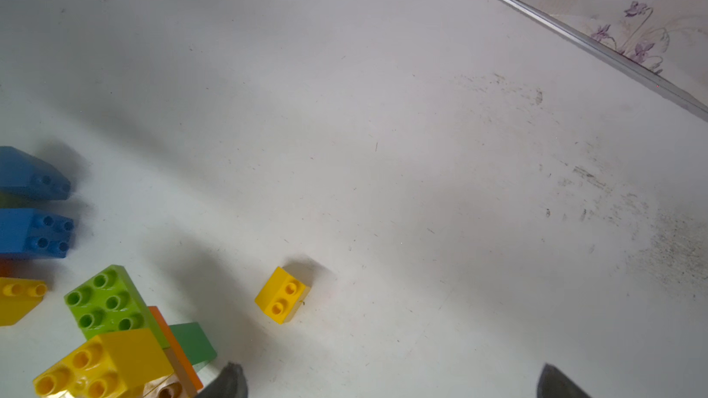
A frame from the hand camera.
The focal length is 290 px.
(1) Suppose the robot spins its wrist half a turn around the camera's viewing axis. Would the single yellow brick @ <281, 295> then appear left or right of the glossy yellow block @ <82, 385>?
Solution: Left.
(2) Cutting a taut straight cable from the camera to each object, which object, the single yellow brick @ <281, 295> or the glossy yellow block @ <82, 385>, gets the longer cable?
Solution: The single yellow brick.
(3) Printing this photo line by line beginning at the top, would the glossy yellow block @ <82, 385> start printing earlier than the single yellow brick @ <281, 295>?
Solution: No.
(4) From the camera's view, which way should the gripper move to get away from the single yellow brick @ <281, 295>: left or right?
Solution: Right.
